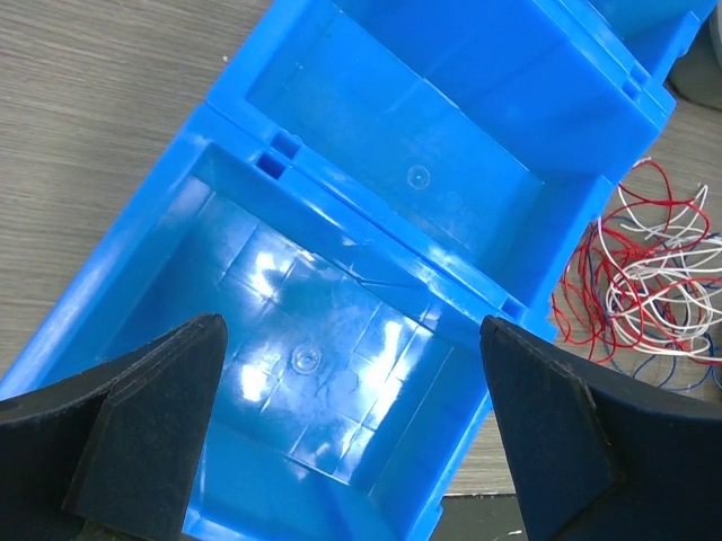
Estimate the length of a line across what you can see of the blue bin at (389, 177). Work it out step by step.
Real size ≈ 19.7 cm
Edge pixels: (209, 95), (550, 338)
Size in pixels = √((550 - 209)² + (338 - 95)²) = 419 px
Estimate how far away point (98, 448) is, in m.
0.077
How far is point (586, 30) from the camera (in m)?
0.230
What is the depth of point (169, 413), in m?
0.105
